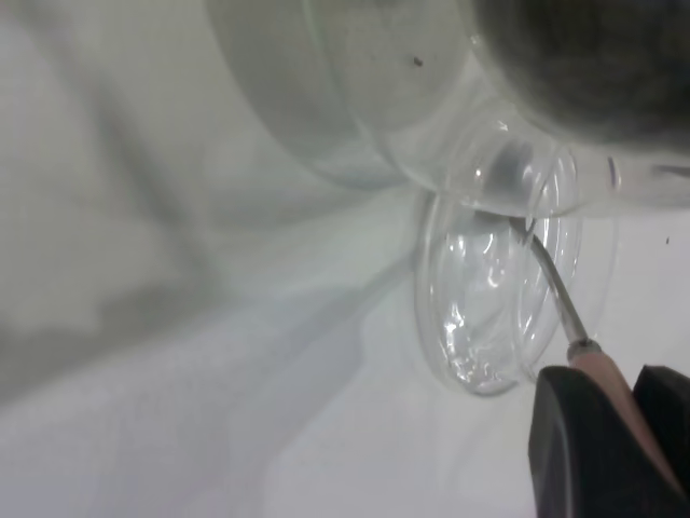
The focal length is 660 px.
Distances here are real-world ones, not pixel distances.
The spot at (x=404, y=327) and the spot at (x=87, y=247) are 105 millimetres apart.
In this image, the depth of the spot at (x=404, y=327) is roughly 198 millimetres.
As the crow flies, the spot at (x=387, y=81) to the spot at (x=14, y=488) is 122 millimetres.
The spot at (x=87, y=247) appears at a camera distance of 117 millimetres.
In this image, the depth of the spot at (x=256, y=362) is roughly 153 millimetres.
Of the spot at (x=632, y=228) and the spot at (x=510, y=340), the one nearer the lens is the spot at (x=510, y=340).
